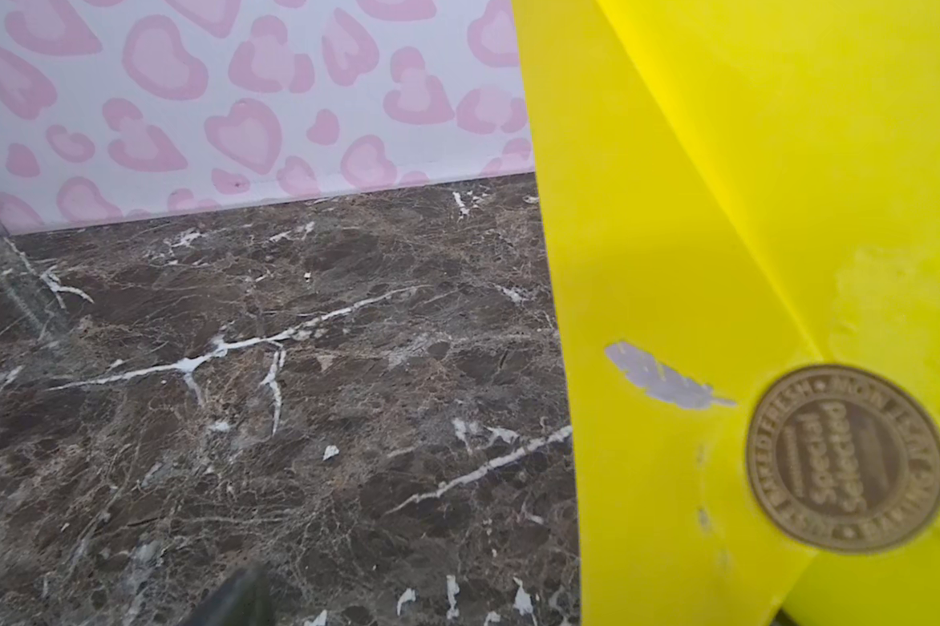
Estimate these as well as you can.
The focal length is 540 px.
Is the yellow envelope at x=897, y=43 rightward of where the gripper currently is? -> yes
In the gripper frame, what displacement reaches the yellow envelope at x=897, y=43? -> right by 1.9 inches, up by 3.3 inches, forward by 0.2 inches
